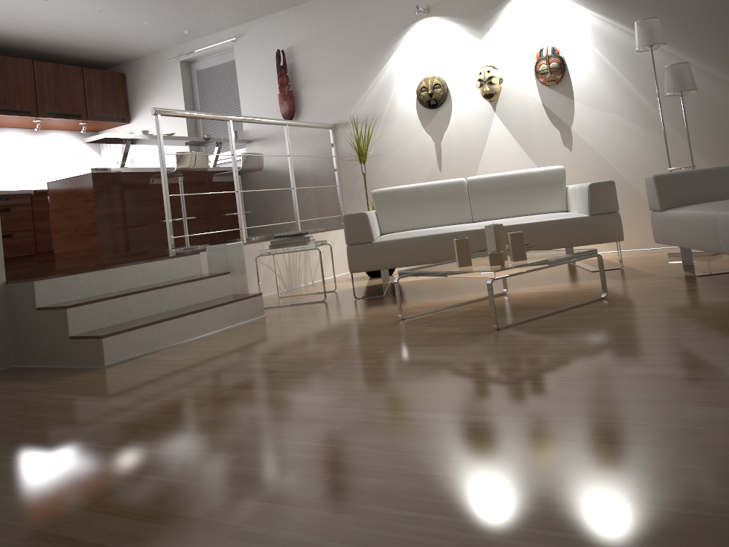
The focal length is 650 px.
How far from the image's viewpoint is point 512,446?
1.59 m

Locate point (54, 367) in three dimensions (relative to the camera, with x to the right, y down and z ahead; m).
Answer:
(-1.57, 0.46, 3.40)

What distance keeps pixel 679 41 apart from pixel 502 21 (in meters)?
1.43

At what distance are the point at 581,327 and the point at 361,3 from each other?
14.7ft

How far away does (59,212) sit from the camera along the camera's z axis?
18.9 ft

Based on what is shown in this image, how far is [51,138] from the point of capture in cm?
768

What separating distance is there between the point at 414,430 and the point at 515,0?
15.2ft

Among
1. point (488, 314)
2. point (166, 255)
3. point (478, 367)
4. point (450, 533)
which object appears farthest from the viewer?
point (166, 255)

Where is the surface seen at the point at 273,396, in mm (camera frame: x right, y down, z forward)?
(-308, 407, 2301)

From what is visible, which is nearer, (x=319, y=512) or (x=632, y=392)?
(x=319, y=512)

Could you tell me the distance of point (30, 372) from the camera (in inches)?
131

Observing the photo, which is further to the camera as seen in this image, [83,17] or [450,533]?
[83,17]

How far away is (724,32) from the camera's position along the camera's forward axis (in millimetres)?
4635

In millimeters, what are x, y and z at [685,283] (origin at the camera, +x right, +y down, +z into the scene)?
(1662, 47, 3441)

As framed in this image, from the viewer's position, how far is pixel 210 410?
223cm

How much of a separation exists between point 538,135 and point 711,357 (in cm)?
367

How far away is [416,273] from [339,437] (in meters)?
1.62

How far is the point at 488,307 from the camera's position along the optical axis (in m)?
3.49

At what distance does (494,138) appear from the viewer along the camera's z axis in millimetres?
5640

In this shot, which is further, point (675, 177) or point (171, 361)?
point (675, 177)

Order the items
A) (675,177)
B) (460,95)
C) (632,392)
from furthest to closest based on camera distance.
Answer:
(460,95) → (675,177) → (632,392)

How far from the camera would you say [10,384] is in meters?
3.11

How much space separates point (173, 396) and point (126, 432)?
38cm
